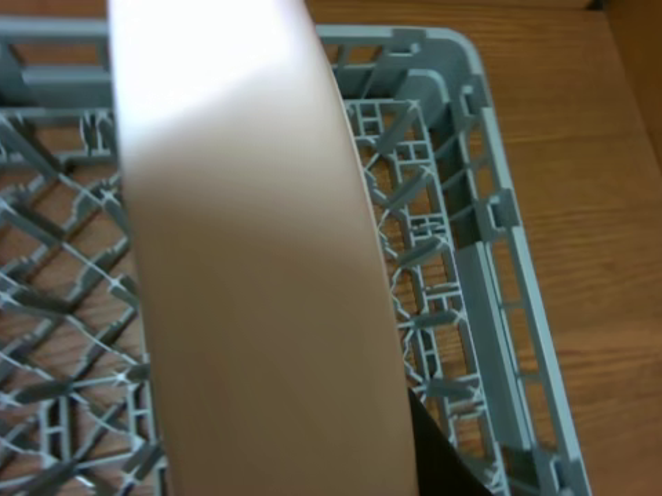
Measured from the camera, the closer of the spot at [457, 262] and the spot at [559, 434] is the spot at [559, 434].
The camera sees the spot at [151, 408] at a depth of 31.7 cm.
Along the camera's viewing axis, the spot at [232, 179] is 6.7 cm out.
